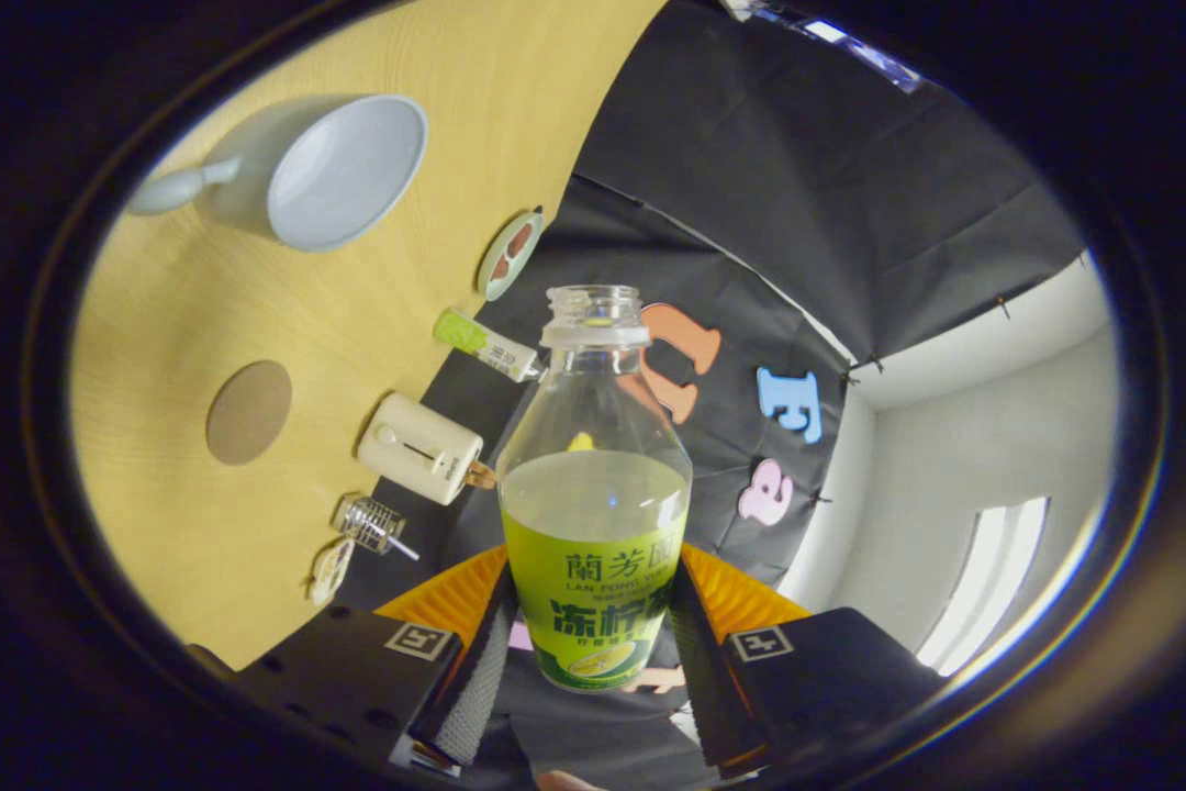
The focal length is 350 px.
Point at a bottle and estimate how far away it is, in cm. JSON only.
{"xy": [591, 465], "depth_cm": 9.9}
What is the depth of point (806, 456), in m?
1.11
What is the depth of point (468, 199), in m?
0.41
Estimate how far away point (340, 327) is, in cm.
34.0
